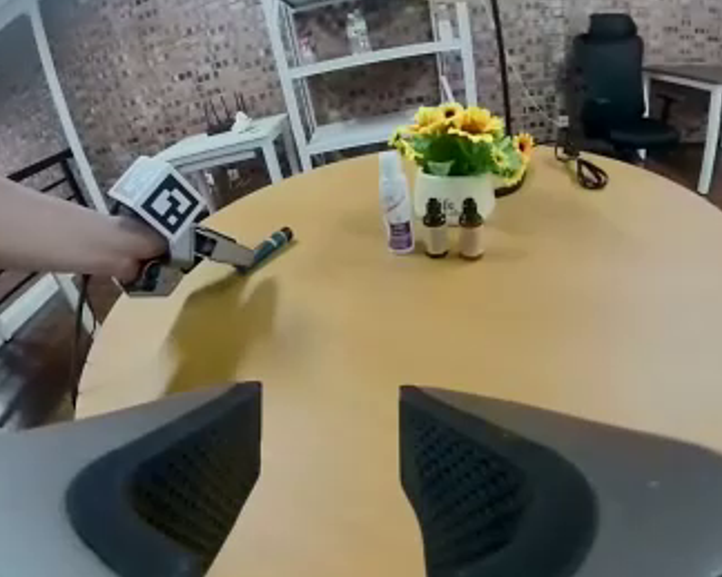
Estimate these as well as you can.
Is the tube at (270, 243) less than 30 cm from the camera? no
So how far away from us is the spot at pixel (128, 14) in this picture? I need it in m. approx. 1.675 m
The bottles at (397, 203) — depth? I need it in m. approx. 0.424 m
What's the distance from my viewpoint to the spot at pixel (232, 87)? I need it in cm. approx. 208.1 cm
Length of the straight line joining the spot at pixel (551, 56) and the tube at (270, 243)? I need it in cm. approx. 254.9 cm
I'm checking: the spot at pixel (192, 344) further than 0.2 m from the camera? yes
